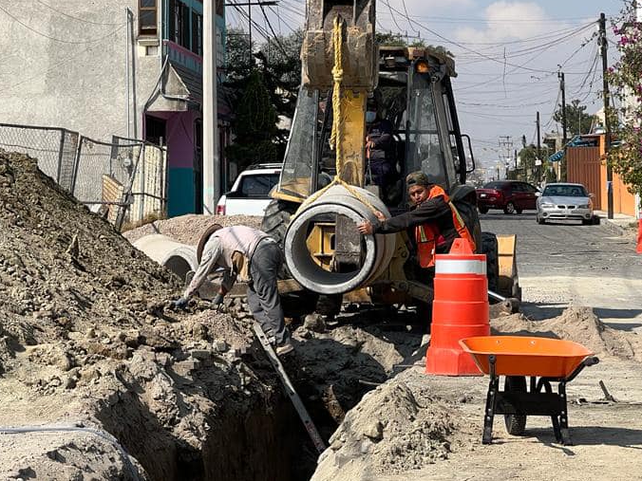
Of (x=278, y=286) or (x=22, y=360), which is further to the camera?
(x=278, y=286)

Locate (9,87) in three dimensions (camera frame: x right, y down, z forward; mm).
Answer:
(-8269, -4068, 30702)

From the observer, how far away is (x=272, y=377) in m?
10.5

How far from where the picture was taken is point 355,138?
11.0 meters

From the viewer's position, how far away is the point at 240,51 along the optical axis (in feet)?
135

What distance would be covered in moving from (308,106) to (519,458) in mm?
5864

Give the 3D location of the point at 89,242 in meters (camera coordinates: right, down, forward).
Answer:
(-2.50, 0.02, 12.52)

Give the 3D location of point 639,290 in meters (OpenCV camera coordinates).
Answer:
(5.12, 0.81, 19.03)

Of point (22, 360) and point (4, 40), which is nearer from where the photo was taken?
point (22, 360)

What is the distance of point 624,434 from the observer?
7.82 meters

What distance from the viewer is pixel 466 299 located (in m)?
9.90

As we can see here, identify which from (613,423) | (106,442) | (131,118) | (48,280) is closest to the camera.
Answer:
(106,442)

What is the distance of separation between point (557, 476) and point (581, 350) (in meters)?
0.91

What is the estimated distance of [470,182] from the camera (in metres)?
14.2

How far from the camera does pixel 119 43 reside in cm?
3053

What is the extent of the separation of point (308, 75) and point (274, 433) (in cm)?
331

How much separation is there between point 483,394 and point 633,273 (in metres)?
14.1

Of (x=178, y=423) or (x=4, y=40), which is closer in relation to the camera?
(x=178, y=423)

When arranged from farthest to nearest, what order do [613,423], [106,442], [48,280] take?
[48,280] > [613,423] > [106,442]

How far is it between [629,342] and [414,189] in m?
2.73

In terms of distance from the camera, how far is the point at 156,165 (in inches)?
853

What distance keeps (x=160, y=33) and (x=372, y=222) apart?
2108cm

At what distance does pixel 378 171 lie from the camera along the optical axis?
12.3 meters
